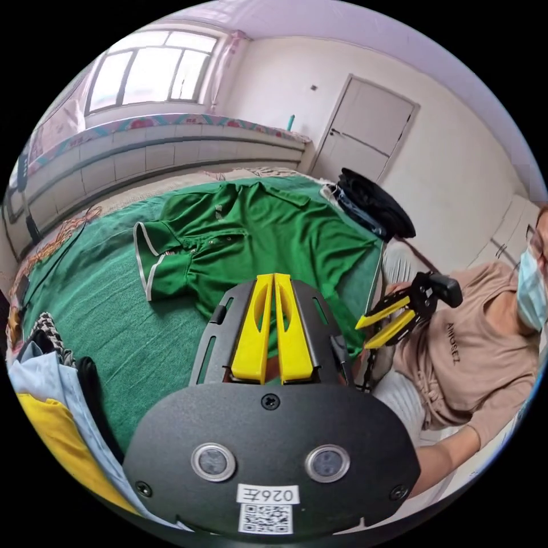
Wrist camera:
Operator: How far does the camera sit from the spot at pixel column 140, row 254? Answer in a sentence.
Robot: It's roughly 31.5 centimeters from the lens.
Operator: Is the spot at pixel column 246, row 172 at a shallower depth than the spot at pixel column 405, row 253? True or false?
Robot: false
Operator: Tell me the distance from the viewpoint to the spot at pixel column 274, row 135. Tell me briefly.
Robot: 156.4 centimeters.
